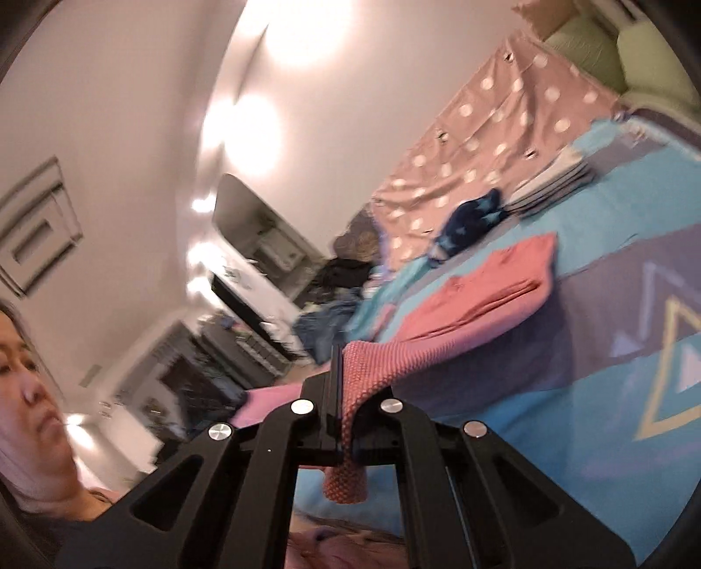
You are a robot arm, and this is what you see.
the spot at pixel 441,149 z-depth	1.23 meters
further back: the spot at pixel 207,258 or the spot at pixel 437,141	the spot at pixel 207,258
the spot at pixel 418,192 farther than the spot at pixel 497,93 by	0.50 meters
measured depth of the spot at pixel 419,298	0.73 meters
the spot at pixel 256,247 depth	4.34 meters
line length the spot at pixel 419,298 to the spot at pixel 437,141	0.99 meters
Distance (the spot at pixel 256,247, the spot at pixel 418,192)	3.52 meters
